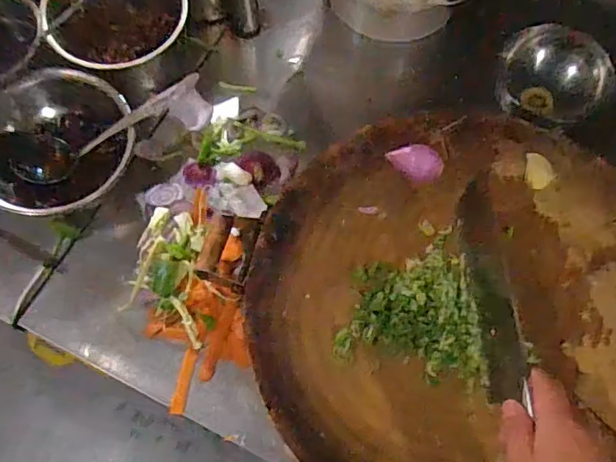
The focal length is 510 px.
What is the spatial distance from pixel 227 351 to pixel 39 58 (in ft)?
1.374

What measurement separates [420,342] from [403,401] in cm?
6.0

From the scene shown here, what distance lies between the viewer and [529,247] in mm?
544

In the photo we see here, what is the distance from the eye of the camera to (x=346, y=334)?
0.500 meters

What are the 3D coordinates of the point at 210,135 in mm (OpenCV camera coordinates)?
(-126, -119, 684)

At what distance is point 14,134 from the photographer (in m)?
0.624

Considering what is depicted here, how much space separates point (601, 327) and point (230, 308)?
1.315 ft

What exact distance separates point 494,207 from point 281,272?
0.243 m

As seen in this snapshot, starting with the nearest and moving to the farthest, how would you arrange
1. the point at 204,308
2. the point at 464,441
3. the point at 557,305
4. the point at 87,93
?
the point at 464,441 < the point at 557,305 < the point at 204,308 < the point at 87,93

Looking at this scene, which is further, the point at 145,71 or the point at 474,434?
the point at 145,71

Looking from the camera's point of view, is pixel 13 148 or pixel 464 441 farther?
pixel 13 148

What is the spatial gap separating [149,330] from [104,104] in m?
0.302

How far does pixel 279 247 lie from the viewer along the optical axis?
55.0cm

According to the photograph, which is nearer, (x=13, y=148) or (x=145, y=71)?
(x=13, y=148)

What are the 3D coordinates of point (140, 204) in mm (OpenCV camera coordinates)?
(-211, -30, 654)

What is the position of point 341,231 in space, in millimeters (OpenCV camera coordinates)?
(36, 4, 557)

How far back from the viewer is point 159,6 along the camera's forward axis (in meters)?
0.736

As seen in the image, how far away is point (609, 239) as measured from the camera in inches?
21.64

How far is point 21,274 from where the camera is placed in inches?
26.75

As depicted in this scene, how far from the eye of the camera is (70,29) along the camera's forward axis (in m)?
0.679

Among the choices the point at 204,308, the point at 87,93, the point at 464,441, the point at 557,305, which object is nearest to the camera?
the point at 464,441

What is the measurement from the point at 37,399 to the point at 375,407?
1148 millimetres

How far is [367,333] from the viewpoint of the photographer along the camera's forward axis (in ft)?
1.636
